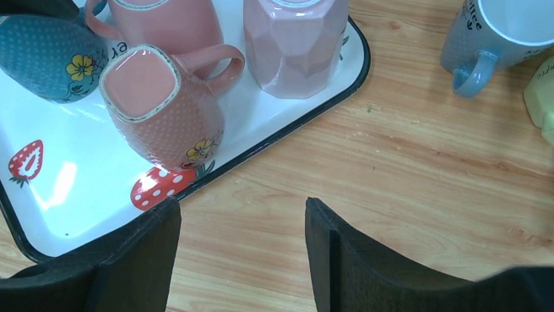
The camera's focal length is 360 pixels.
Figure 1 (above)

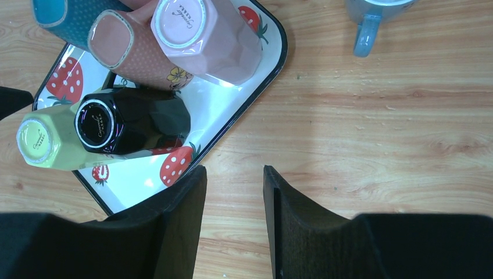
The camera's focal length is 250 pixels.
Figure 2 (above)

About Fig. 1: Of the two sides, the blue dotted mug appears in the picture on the left.
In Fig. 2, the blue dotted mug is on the left.
